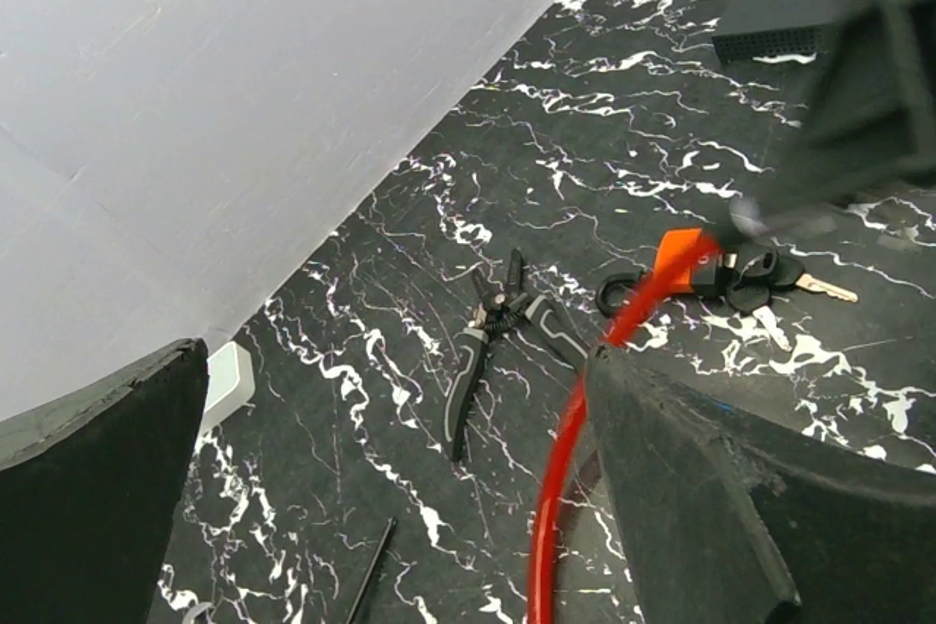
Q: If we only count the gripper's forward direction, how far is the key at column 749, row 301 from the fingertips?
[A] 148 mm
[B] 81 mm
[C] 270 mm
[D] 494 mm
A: [A]
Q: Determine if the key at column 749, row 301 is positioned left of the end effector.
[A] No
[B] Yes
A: [A]
